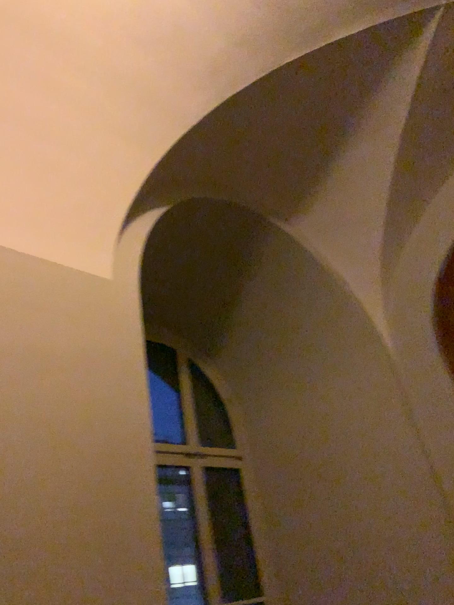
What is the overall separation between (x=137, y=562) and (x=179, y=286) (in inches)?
102

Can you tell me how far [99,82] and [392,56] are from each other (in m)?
1.89

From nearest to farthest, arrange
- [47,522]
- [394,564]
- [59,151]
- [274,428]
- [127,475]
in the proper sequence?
[47,522] → [127,475] → [59,151] → [394,564] → [274,428]

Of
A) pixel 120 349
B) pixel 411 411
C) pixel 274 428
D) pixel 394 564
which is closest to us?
pixel 120 349

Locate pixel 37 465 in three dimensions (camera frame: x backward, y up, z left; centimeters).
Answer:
(-167, -56, 63)

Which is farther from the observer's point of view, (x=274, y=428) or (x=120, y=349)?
(x=274, y=428)

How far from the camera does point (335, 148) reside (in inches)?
144

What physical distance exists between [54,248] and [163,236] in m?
1.36

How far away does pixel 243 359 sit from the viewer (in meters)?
4.51

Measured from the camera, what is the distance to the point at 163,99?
264 cm

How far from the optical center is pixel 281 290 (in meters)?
4.21

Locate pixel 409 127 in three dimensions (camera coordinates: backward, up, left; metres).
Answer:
(-3.60, 1.21, -1.31)

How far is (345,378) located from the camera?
13.2 ft

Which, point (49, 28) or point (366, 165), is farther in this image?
point (366, 165)

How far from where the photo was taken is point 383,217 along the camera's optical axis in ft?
13.2

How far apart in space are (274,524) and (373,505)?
33.2 inches

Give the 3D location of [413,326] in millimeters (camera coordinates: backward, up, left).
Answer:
(-3953, -234, -1476)

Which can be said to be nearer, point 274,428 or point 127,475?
point 127,475

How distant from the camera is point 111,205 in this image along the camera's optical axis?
8.25 feet

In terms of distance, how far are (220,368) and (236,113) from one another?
7.73ft

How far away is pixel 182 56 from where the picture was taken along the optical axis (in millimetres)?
2611

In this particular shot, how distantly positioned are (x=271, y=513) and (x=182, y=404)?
1.13 m

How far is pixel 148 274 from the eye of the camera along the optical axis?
152 inches
